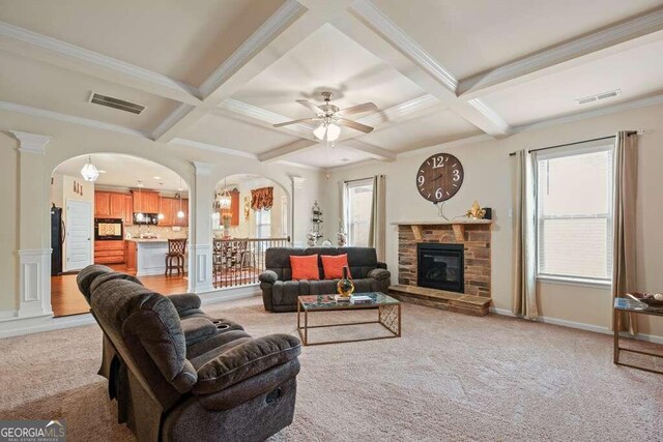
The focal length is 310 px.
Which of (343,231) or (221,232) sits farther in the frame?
(221,232)

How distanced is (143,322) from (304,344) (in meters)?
2.32

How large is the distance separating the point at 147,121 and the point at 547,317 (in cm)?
604

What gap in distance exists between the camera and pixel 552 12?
2.10 m

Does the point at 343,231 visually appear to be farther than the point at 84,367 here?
Yes

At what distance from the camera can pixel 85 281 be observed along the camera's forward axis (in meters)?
2.15

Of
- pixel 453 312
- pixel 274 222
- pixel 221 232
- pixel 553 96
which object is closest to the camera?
pixel 553 96

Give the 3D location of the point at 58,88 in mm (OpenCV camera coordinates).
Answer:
(-2823, -1371, 3174)

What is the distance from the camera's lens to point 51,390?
241 cm

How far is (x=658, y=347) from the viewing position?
10.7 ft

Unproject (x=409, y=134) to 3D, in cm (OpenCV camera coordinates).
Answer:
(121, -134, 473)

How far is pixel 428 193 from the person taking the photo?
5.51 meters

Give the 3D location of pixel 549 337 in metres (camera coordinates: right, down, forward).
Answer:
(2.56, 1.37, 3.60)

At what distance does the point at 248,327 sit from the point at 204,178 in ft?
8.96

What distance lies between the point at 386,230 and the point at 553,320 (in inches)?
119

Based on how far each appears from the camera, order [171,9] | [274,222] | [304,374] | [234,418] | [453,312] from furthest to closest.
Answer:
[274,222], [453,312], [304,374], [171,9], [234,418]

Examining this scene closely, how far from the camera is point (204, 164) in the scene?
17.2 ft

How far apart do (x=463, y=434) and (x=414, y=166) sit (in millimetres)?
4522

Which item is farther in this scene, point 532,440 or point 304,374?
point 304,374

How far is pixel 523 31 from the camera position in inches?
90.4

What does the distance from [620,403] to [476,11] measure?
118 inches

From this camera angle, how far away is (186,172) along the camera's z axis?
5.12 metres

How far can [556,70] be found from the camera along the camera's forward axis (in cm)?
260
